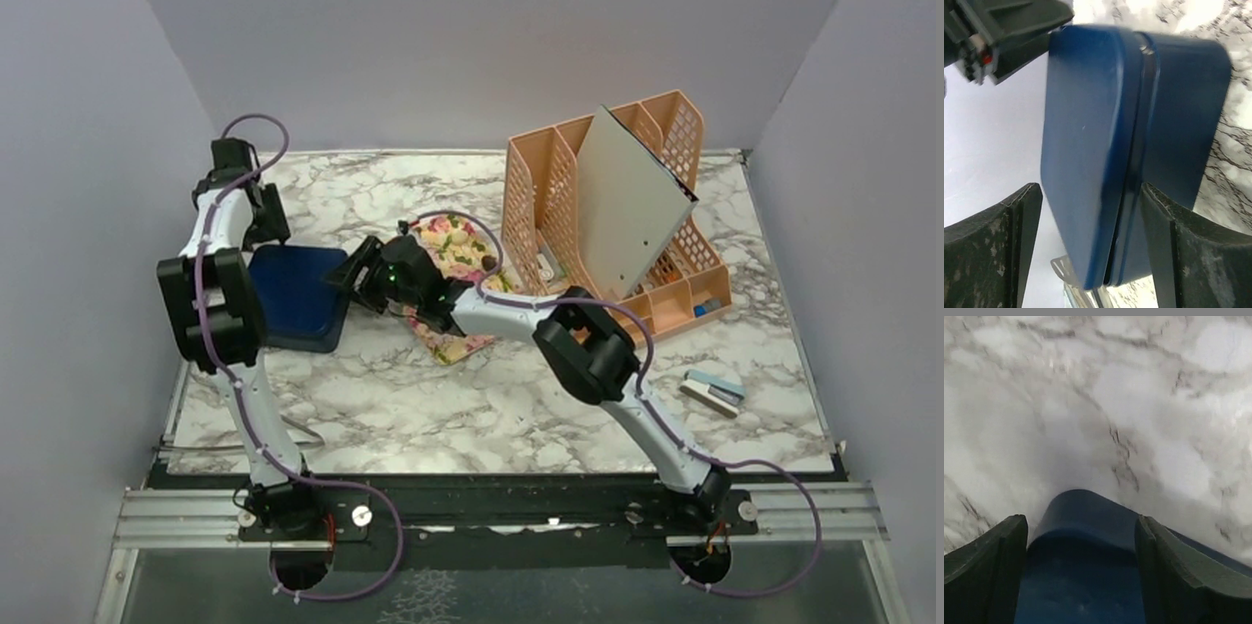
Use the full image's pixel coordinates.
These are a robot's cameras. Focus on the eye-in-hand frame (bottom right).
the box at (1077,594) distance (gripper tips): 3cm.
